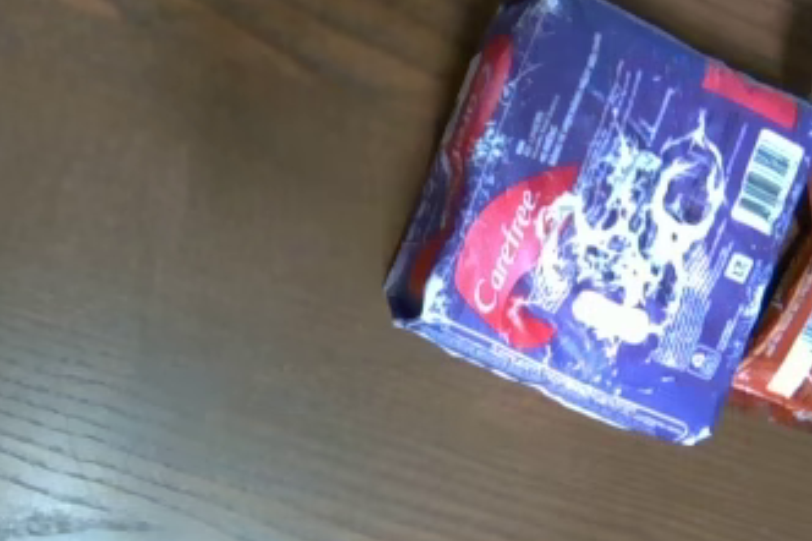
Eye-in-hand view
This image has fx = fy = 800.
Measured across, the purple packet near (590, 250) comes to 5 inches.
